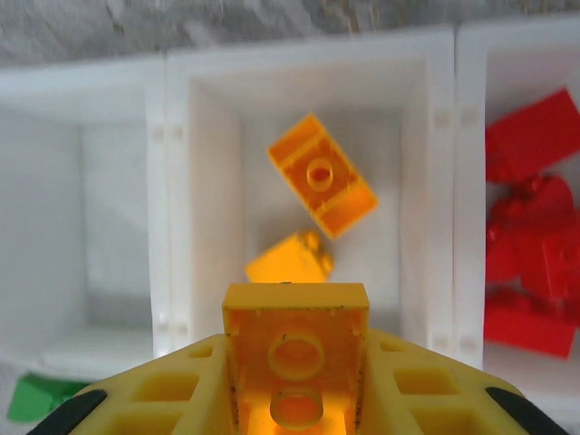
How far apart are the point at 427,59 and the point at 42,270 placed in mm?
245

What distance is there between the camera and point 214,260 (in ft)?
0.594

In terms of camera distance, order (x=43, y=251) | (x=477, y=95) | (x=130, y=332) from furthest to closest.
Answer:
1. (x=130, y=332)
2. (x=43, y=251)
3. (x=477, y=95)

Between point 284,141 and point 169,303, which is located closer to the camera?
point 169,303

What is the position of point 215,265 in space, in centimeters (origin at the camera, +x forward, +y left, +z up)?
(18.3, 3.9, -2.5)

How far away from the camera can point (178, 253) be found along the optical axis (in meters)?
0.158

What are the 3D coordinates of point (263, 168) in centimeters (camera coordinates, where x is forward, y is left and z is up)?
(22.8, 1.8, 3.2)

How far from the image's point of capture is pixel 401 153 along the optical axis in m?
0.207

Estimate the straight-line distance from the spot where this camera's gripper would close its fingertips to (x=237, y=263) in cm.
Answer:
13.0

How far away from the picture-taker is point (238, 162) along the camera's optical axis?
222 mm

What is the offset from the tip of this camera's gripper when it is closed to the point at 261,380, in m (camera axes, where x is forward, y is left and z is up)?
(-0.015, 0.008, -0.001)

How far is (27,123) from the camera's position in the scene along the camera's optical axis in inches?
8.24

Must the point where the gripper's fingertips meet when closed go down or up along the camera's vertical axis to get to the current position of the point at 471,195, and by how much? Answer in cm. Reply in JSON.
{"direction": "up", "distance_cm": 4.4}

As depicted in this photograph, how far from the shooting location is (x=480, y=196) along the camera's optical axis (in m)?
0.135

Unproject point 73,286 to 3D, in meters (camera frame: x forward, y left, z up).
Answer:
(0.246, 0.152, -0.048)

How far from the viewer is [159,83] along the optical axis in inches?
6.18

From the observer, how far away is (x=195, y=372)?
0.232 ft

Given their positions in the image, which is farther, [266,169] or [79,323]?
[79,323]

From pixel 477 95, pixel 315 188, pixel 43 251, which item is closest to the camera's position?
pixel 477 95

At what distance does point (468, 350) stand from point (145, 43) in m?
0.264

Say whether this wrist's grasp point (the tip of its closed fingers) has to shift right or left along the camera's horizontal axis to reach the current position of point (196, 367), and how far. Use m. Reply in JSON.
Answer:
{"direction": "left", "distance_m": 0.020}

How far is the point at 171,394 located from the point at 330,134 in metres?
0.175

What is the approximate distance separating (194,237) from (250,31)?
148 mm

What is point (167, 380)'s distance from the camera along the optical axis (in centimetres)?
7.1

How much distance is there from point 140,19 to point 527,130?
0.817ft

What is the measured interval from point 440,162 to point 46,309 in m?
0.244

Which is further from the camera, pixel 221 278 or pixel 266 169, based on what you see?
pixel 266 169
